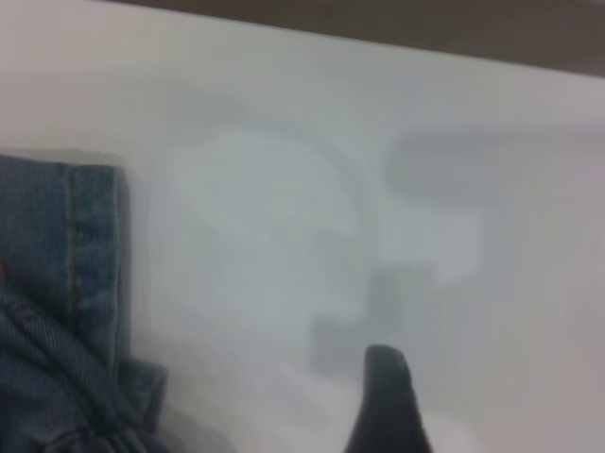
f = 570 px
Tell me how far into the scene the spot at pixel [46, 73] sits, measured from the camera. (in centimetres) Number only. 25.7
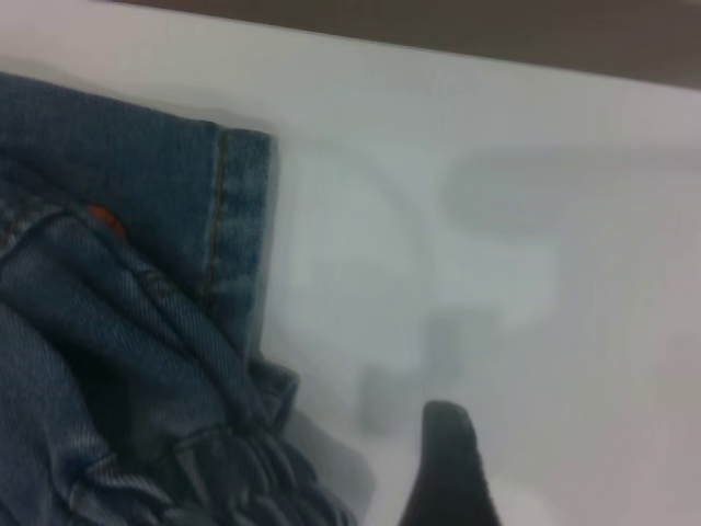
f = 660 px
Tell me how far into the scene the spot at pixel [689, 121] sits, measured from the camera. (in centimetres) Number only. 24.6
